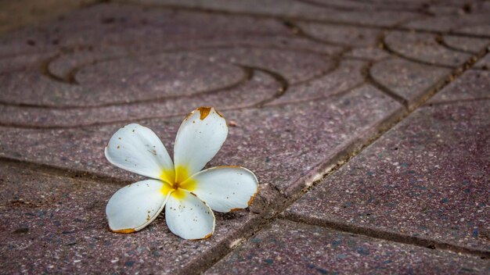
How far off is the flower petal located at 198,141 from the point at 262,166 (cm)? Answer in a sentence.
The distance from the point at 262,166 to the flower petal located at 198,141 is 5.3 cm.
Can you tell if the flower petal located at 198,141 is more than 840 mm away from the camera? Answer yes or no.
No.
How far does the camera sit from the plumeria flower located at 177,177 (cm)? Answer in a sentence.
From the lens, the plumeria flower located at 177,177 is about 49.3 cm away.
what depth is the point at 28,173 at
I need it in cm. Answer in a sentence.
The depth of the point at 28,173 is 54.0 cm.
